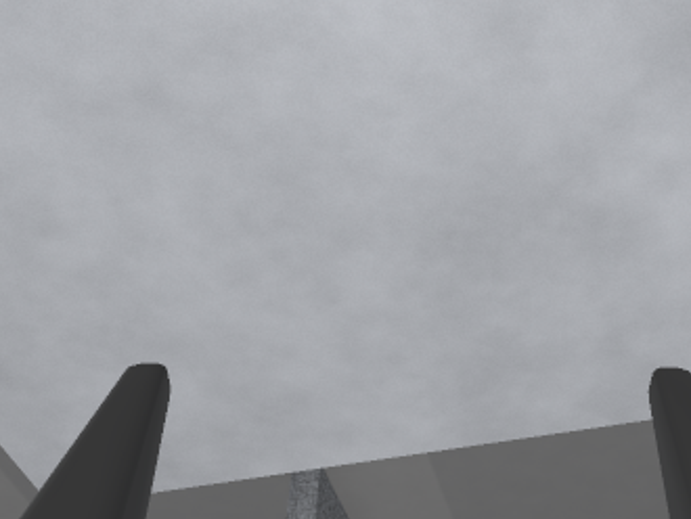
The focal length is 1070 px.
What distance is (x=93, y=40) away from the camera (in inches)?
14.17

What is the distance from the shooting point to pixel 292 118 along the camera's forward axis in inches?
14.78

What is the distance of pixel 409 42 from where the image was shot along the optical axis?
35.2cm

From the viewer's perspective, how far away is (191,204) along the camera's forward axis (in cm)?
40.5

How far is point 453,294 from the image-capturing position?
0.428 metres

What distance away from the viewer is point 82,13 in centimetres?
35.3

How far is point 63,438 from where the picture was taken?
506 millimetres

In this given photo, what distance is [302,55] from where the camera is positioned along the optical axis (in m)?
0.358

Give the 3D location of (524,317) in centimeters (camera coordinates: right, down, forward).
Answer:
(7.3, 2.4, 43.5)

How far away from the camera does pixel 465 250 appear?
16.21 inches

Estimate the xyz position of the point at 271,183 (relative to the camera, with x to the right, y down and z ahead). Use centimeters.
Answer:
(-2.7, -2.8, 39.6)
